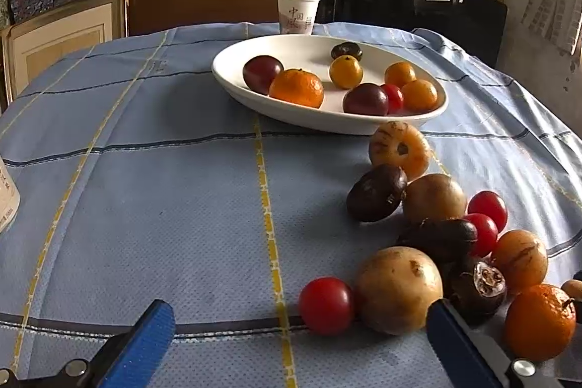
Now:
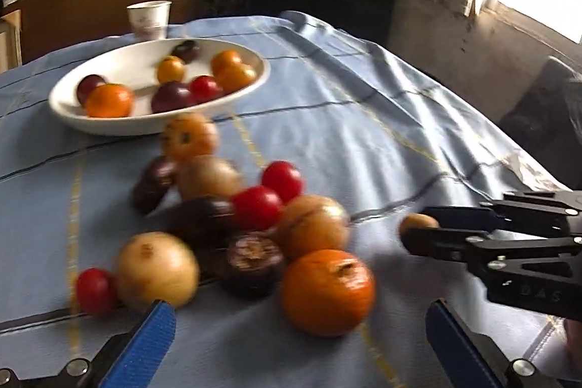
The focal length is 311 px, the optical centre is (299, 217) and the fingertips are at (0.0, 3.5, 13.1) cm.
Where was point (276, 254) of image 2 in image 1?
[501, 283]
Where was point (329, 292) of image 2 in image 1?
[561, 324]
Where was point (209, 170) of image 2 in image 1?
[452, 190]
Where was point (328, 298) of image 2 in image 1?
[556, 327]
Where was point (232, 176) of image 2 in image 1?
[465, 200]
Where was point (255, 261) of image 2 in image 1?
[489, 288]
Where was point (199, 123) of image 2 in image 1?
[416, 137]
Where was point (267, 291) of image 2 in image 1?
[488, 317]
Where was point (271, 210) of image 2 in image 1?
[493, 239]
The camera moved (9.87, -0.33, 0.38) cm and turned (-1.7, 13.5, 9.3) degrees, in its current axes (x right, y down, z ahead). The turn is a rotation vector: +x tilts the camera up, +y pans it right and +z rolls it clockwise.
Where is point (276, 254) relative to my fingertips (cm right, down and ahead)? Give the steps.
Match in image 1: (501, 283)
Lens distortion: too large to triangulate
Depth by eye ~ 17.1 cm
Right of the camera = (x - centre x) * depth / focal length = (276 - 299) * 17.1 / 311 = -1.3 cm
Down from the camera = (y - centre y) * depth / focal length = (254 - 217) * 17.1 / 311 = 2.0 cm
From the fingertips = (right, down, depth) - fingertips = (-1.3, 2.0, 17.1) - (0.0, 3.5, 13.1) = (-1.3, -1.5, 4.0) cm
Would the fingertips close on that exact spot? no
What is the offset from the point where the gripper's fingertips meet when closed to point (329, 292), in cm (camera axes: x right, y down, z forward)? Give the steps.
Match in image 1: (561, 324)
Lens distortion: too large to triangulate
Depth by eye ~ 13.9 cm
Right of the camera = (x - centre x) * depth / focal length = (329 - 299) * 13.9 / 311 = 1.3 cm
Down from the camera = (y - centre y) * depth / focal length = (292 - 217) * 13.9 / 311 = 3.4 cm
From the fingertips = (right, down, depth) - fingertips = (1.3, 3.4, 13.9) - (0.0, 3.5, 13.1) = (1.3, -0.1, 0.8) cm
Would the fingertips close on that exact spot? maybe
